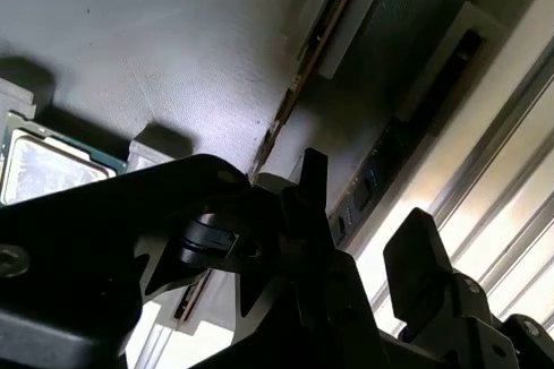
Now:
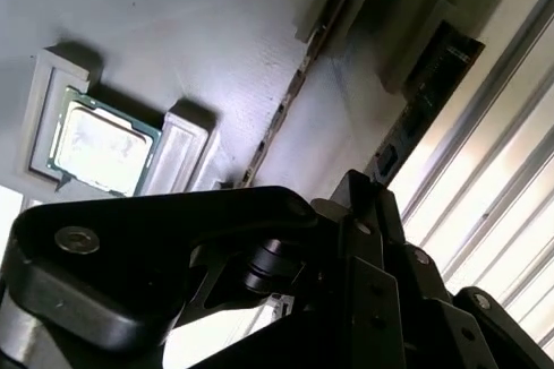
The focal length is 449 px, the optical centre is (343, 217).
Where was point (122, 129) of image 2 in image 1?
[79, 161]
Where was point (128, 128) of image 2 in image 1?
[86, 160]
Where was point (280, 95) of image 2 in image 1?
[268, 119]
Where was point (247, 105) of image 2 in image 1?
[230, 130]
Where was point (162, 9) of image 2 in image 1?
[122, 17]
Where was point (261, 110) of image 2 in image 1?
[246, 135]
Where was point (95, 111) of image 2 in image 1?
[45, 140]
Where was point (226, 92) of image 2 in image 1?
[203, 114]
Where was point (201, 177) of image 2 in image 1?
hidden
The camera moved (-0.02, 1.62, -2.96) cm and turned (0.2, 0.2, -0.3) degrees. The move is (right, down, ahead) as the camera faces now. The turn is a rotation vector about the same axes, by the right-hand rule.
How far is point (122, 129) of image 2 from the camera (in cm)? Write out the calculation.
In image 1: (79, 161)
Lens distortion: small
Corrected for the turn = (79, 161) rotated by (-0.2, -0.2, 0.3) degrees = (77, 161)
Parallax in x = 77 - 122 = -45 px
Pixels from centre = 77 - 343 = -266 px
Depth = (focal length * move right - pixels from centre * move ahead) / parallax = (449 * (-0.02) - (-266) * (-2.96)) / (-45) = (-8.98 - 787.36) / (-45) = -796.34 / (-45) = 17.7 cm
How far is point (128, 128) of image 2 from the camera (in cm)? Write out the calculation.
In image 1: (86, 160)
Lens distortion: small
Corrected for the turn = (86, 160) rotated by (-0.2, -0.2, 0.3) degrees = (84, 160)
Parallax in x = 84 - 128 = -44 px
Pixels from centre = 84 - 343 = -259 px
Depth = (focal length * move right - pixels from centre * move ahead) / parallax = (449 * (-0.02) - (-259) * (-2.96)) / (-44) = (-8.98 - 766.64) / (-44) = -775.62 / (-44) = 17.6 cm
